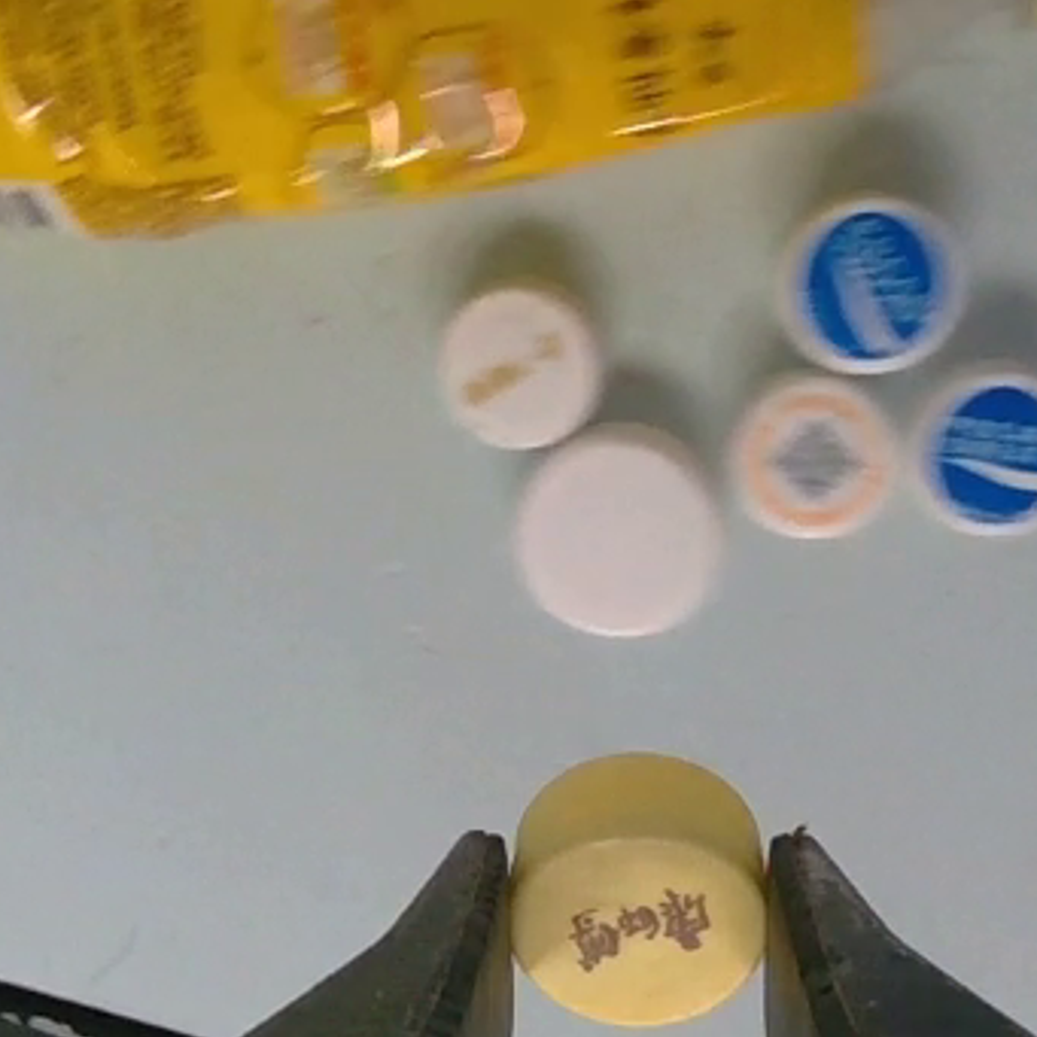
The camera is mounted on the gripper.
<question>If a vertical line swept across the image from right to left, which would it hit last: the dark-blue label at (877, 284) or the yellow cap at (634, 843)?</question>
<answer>The yellow cap.</answer>
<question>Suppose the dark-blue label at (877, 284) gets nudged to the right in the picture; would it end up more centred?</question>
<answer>No.</answer>
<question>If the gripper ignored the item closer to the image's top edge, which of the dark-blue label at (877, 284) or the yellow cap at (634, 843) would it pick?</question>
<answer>The yellow cap.</answer>
